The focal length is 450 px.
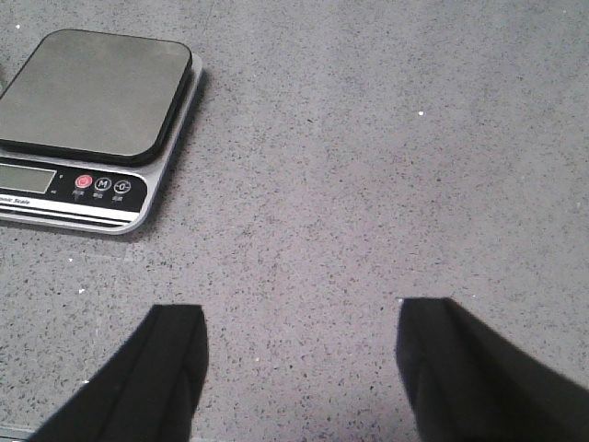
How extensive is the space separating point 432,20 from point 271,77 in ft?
0.699

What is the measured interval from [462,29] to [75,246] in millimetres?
459

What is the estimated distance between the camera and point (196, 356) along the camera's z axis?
97 millimetres

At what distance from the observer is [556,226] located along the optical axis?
0.364 m

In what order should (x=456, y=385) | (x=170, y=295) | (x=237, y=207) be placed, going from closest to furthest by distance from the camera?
(x=456, y=385)
(x=170, y=295)
(x=237, y=207)

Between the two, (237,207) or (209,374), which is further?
(237,207)

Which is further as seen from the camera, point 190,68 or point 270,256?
point 190,68

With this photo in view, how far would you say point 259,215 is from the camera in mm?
356

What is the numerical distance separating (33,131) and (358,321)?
0.280 m

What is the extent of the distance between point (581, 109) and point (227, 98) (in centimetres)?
34.5

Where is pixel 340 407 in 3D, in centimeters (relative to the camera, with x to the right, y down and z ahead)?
(2.9, 12.0, 27.8)

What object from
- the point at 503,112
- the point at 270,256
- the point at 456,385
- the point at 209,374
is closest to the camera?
the point at 456,385

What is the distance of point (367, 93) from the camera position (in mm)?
446

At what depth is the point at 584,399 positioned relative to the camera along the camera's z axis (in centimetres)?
7.0

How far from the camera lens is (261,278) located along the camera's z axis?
1.066ft

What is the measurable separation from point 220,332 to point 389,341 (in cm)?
11.3

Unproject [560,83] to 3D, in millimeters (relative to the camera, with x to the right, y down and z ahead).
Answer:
(276, -130, 469)

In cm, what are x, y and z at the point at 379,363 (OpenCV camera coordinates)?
(5.7, 9.9, 29.4)

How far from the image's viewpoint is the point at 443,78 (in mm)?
465

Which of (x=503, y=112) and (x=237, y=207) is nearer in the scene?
(x=237, y=207)

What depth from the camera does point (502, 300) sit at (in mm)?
324

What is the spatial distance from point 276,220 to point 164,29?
0.893 ft

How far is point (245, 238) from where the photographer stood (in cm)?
34.3
